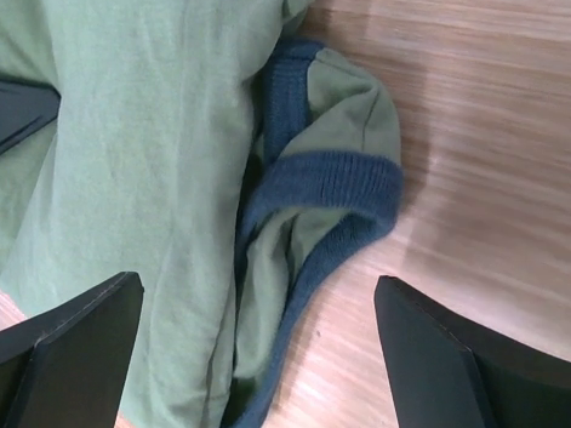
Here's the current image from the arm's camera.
point (484, 194) camera distance: 0.14 meters
distance point (366, 117) to point (235, 392): 0.14 meters
point (303, 285) camera range: 0.17 meters
point (523, 135) z distance from camera: 0.13 meters
depth to point (50, 4): 0.18 meters
direct distance point (523, 135)–point (50, 4): 0.17 meters
nearer to lens (point (366, 117) / point (235, 392)): point (366, 117)
